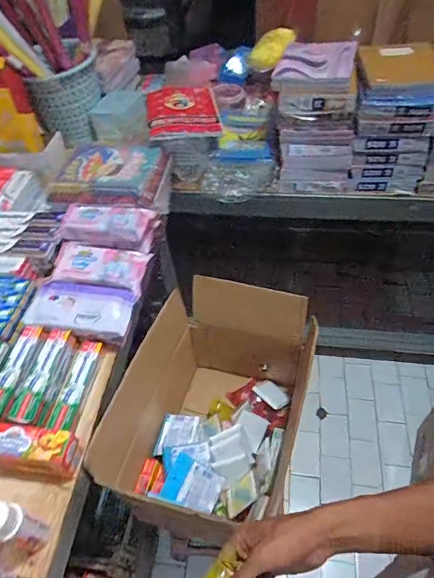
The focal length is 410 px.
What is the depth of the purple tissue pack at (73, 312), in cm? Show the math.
Edge pixels: (32, 298), (130, 320)
Actual size ≈ 18.2 cm
Size in the image = √((130 − 32)² + (320 − 298)²) = 100 px
Distance from the camera = focal length × actual size ÷ size in the image = 410 × 18.2 ÷ 100 = 74.6 cm
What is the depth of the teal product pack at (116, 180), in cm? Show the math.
Edge pixels: (58, 173), (165, 179)
Actual size ≈ 24.4 cm
Size in the image = √((165 − 58)² + (179 − 173)²) = 107 px
Distance from the camera = focal length × actual size ÷ size in the image = 410 × 24.4 ÷ 107 = 93.5 cm
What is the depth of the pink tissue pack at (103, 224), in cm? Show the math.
Edge pixels: (62, 221), (149, 229)
Actual size ≈ 18.3 cm
Size in the image = √((149 − 62)² + (229 − 221)²) = 87 px
Distance from the camera = focal length × actual size ÷ size in the image = 410 × 18.3 ÷ 87 = 86.2 cm
